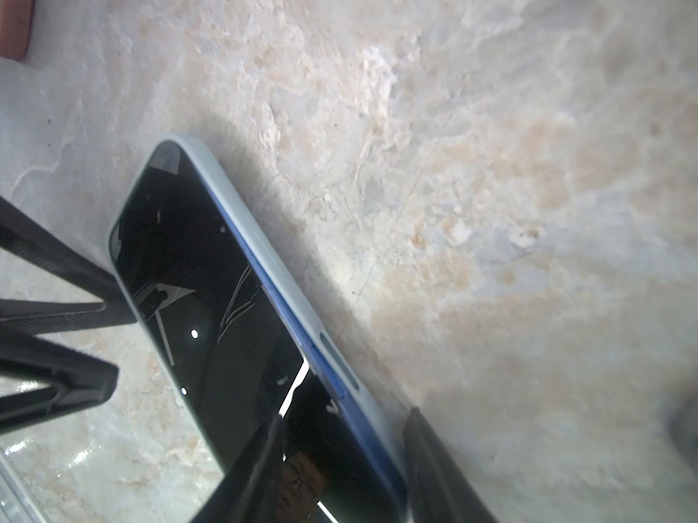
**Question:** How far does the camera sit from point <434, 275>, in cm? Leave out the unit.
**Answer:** 9.2

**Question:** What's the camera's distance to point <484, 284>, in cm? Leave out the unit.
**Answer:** 8.7

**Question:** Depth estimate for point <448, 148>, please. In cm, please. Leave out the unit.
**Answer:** 8.7

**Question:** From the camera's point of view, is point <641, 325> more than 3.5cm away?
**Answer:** yes

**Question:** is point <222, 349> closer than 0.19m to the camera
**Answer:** yes

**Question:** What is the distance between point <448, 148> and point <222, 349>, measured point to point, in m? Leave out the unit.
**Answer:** 0.104

